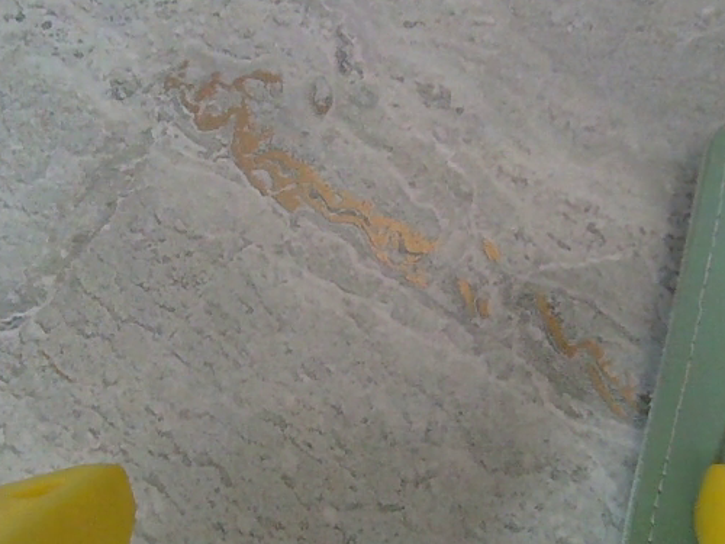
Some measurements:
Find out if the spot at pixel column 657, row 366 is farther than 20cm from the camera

no

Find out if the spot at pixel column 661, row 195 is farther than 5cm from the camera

yes

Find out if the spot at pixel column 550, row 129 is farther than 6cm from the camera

yes

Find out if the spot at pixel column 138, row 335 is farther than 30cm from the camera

no

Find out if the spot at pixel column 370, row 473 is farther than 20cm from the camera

no

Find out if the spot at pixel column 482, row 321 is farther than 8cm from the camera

yes

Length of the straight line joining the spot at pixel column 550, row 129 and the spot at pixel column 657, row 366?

about 5cm

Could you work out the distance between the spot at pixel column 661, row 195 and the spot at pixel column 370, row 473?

about 8cm

